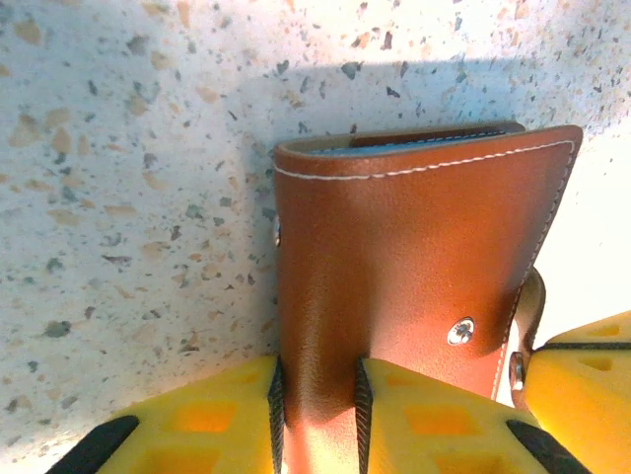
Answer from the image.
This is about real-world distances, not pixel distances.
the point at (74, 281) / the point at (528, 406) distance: 0.106 meters
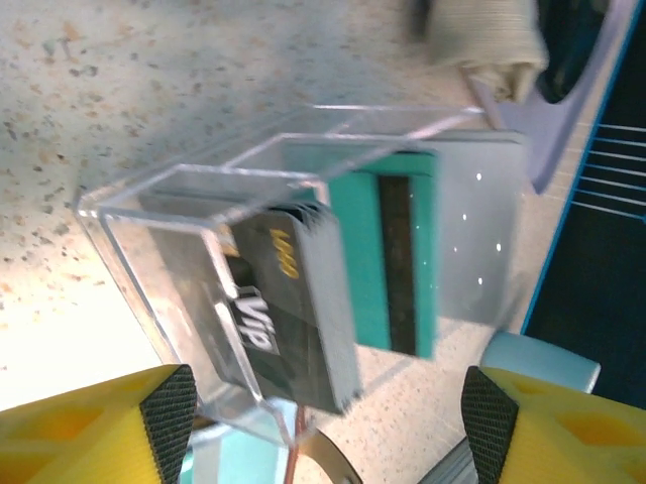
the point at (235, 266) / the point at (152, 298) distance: 0.046 meters
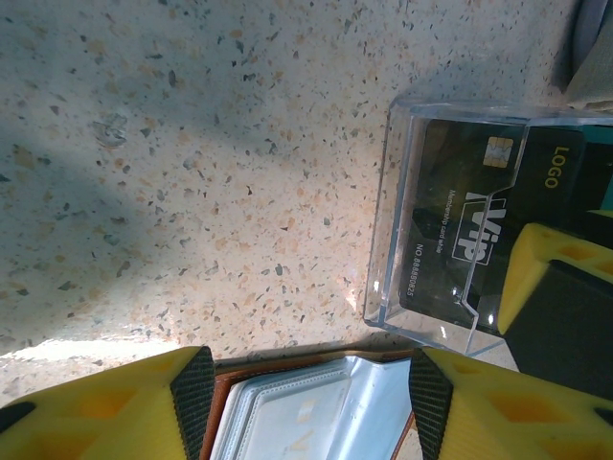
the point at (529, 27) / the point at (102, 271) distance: 0.226 meters
